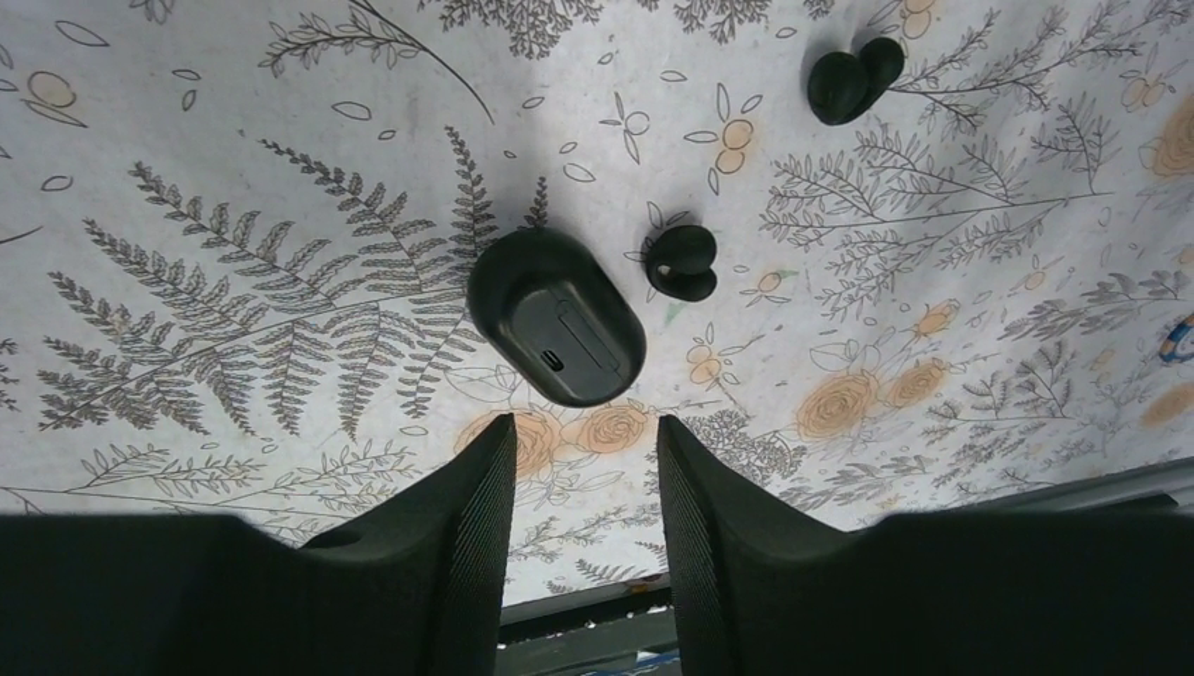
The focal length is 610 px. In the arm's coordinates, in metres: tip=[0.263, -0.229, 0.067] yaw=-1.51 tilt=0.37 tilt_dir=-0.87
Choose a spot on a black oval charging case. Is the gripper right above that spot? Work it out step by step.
Black oval charging case: at (554, 316)
Spot straight below the gripper: (559, 345)
Error right in the image: about -0.001 m
Error up in the image: about 0.010 m
Image right, in the arm's axes = (cos(yaw), sin(yaw)) = (cos(-1.51), sin(-1.51)) = (0.061, -0.998)
Image up, in the arm's axes = (-sin(yaw), cos(yaw)) = (0.998, 0.061)
Move = error right * image right + error up * image up = -0.001 * (0.061, -0.998) + 0.010 * (0.998, 0.061) = (0.010, 0.002) m
Goal = tip + move = (0.263, -0.229) + (0.010, 0.002) = (0.273, -0.227) m
Distance to move = sqrt(0.010^2 + 0.002^2) = 0.010 m
Lined up (within 0.02 m)? 0.010 < 0.02, so yes
